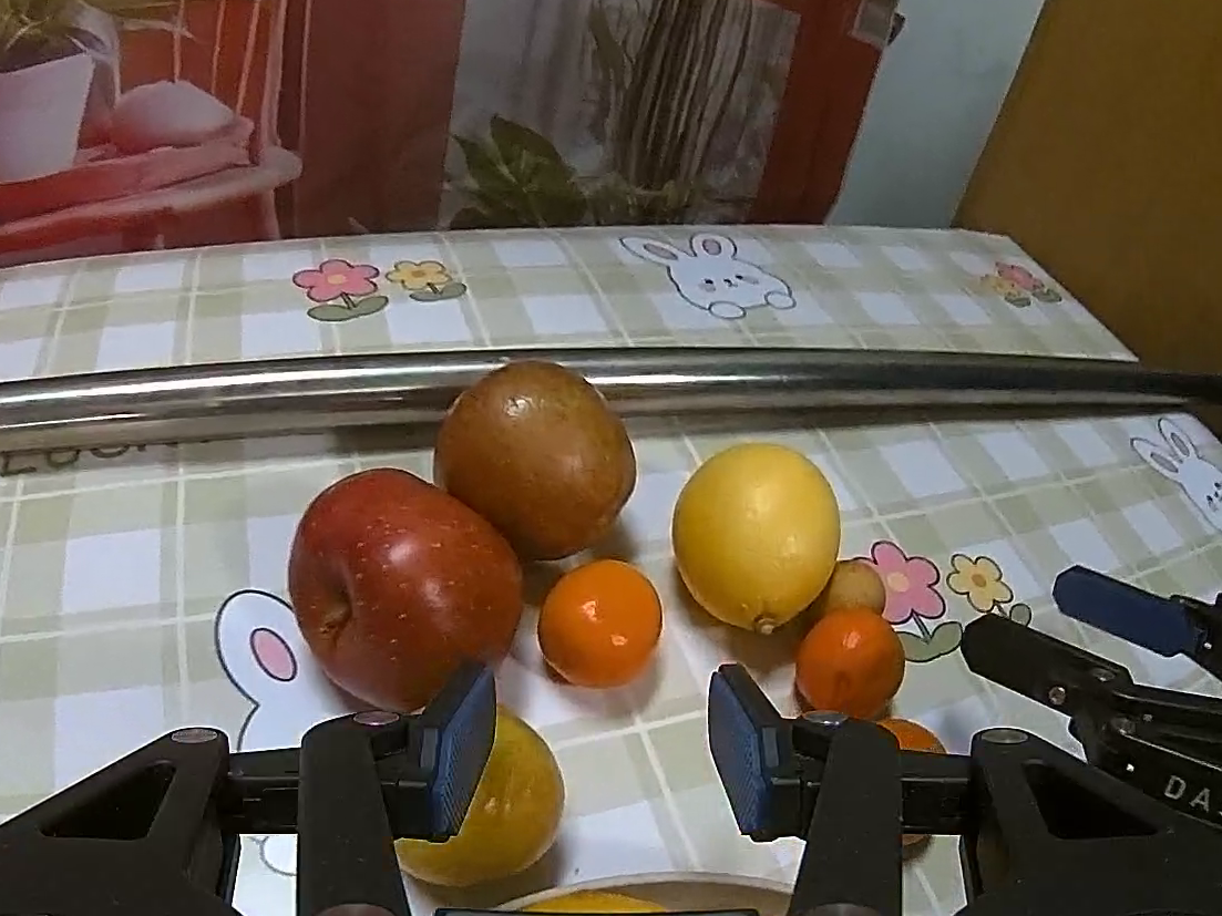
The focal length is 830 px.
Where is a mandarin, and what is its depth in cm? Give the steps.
Location: (599, 621)
Edges: (599, 559), (599, 689)
Size in pixels = 689 - 559 = 130 px
Physical size ≈ 3.8 cm
Depth = focal length × physical size / size in pixels = 830 × 3.8 / 130 = 24.3 cm
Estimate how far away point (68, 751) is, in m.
0.192
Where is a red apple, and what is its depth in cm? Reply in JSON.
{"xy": [401, 584], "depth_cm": 19.6}
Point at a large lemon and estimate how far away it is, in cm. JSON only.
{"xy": [752, 534], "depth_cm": 24.6}
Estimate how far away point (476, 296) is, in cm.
38.5
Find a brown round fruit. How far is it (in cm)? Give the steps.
Location: (534, 455)
Edges: (464, 389), (615, 524)
Size in pixels = √((615 - 464)² + (524 - 389)²) = 203 px
Physical size ≈ 6.1 cm
Depth = focal length × physical size / size in pixels = 830 × 6.1 / 203 = 24.9 cm
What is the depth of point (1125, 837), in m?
0.064
